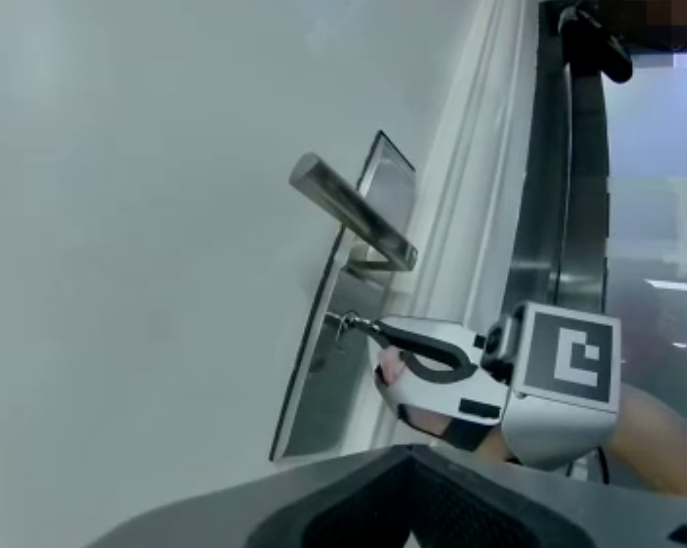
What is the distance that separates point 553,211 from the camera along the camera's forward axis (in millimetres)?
557

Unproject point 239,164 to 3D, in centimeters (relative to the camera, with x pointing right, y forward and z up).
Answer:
(-7.6, 20.9, 7.9)

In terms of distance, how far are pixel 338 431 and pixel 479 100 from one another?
48.8 cm

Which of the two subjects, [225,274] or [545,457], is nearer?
[545,457]

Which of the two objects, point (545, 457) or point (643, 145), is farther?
point (643, 145)

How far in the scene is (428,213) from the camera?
0.33 m

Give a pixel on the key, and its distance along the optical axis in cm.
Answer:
(342,328), 26.5 cm

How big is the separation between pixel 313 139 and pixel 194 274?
14.7 cm

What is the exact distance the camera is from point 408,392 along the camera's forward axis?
0.587 ft

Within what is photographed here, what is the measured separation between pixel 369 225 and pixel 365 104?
0.526 ft

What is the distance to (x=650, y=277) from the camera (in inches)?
16.67

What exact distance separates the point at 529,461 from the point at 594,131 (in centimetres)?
93.0

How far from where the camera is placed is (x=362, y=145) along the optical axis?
11.29 inches

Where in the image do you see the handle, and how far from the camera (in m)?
(356, 211), 0.198 m

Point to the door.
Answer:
(67,203)

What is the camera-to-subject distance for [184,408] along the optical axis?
184mm

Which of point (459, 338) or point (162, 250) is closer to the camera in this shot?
point (162, 250)

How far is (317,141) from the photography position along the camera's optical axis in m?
0.25

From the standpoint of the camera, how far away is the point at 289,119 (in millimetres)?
233

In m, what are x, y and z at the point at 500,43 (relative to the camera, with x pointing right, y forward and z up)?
(0.274, 0.443, 0.453)
